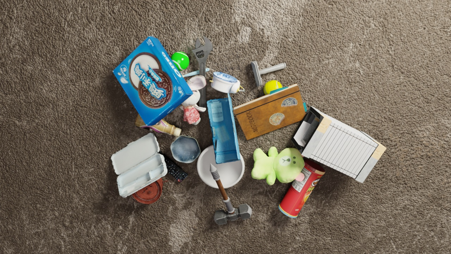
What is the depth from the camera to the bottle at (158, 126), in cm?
119.1
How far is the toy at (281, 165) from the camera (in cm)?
119.3
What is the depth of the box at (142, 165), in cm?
120.7
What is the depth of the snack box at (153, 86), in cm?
110.2
